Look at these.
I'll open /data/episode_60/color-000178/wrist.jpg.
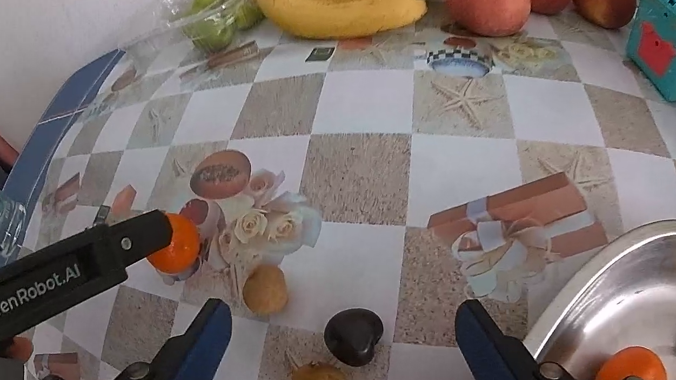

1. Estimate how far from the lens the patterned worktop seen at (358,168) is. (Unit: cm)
19.7
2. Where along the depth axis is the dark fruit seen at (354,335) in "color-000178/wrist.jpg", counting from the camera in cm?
13.9
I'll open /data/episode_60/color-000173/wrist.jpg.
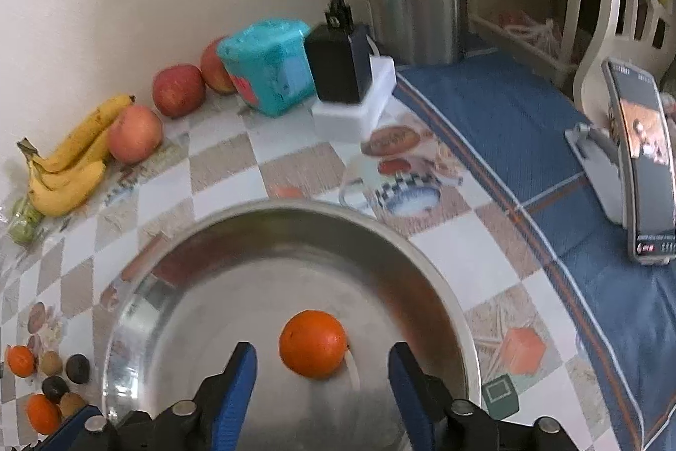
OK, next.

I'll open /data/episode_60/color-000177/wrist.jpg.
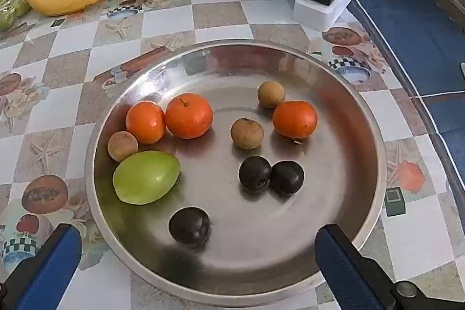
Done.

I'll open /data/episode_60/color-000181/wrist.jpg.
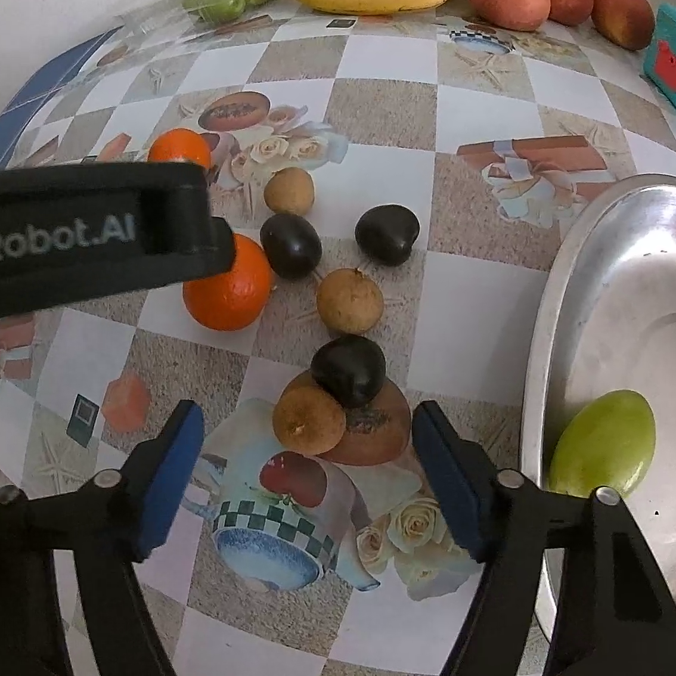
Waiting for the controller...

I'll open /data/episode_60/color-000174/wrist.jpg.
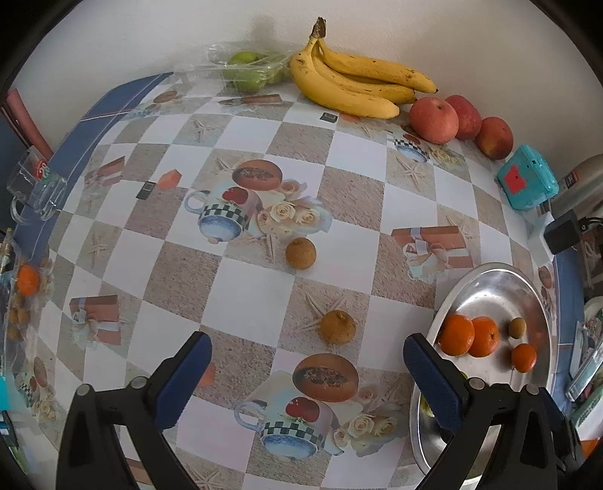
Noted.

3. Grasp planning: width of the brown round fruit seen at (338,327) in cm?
2.7
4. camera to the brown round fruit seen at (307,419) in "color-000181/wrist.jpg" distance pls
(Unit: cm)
12.0
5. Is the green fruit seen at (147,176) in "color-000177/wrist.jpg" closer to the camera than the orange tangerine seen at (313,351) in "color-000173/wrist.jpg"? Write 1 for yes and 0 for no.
0
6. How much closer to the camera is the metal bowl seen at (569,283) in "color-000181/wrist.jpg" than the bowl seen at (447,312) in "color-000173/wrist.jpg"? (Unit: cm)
3.7
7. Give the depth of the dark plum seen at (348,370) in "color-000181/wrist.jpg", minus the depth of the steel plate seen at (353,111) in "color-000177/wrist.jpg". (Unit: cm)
-10.3
